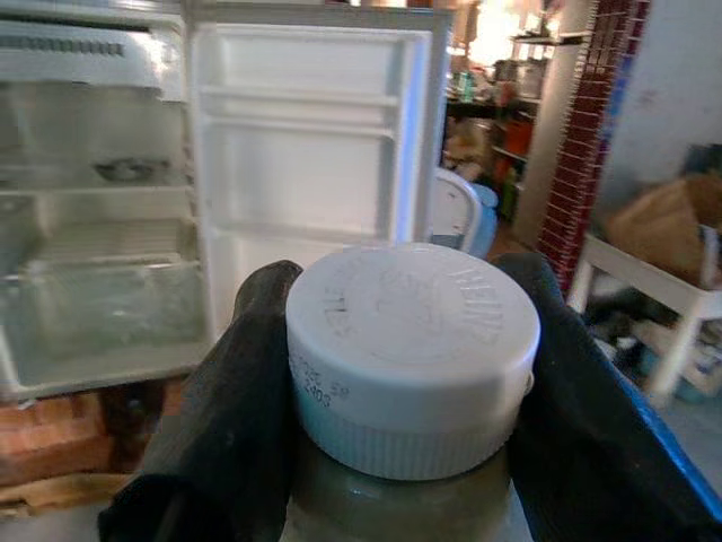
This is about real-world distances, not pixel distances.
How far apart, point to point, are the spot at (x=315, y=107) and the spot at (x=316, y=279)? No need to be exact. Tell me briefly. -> 692 mm
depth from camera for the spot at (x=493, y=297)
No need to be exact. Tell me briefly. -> The depth is 69 mm.
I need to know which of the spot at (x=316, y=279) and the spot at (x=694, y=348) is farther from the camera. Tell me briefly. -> The spot at (x=694, y=348) is further.
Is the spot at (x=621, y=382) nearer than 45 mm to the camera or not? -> no
